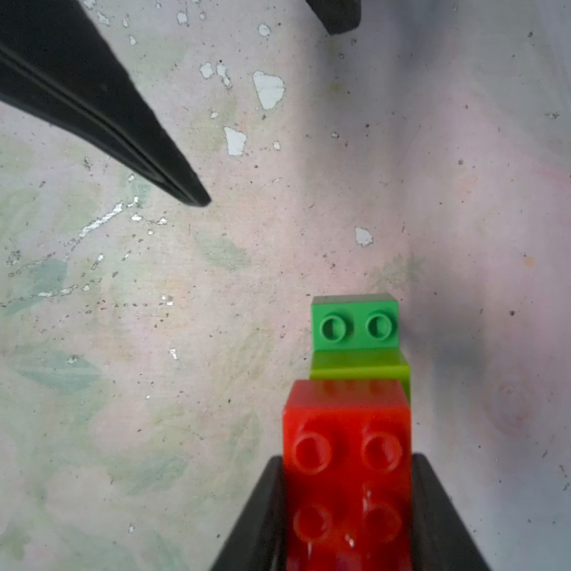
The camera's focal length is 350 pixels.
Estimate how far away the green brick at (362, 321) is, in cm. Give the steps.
True span: about 2.7 cm
Opposite edges: (312, 323), (397, 320)
Apparent span = sqrt((397 - 312)^2 + (323 - 320)^2) = 85 px
Depth = focal length * true span / apparent span = 350 * 2.7 / 85 = 11.1 cm
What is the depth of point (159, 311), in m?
0.224
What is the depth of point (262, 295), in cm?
22.6
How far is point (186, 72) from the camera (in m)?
0.215
